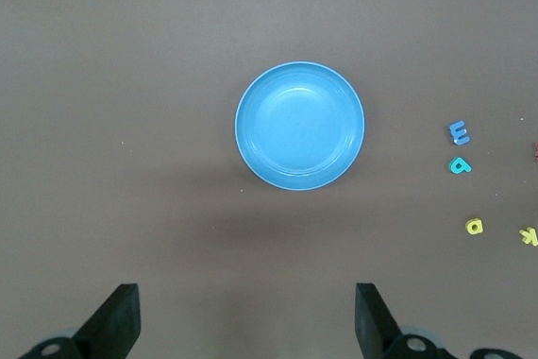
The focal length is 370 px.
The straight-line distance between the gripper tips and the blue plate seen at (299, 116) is 17.0 inches.
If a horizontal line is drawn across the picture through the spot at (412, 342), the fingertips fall above it.
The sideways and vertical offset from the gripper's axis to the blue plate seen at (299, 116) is 2.1 inches right and 3.3 inches up.
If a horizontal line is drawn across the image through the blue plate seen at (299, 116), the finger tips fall below it.
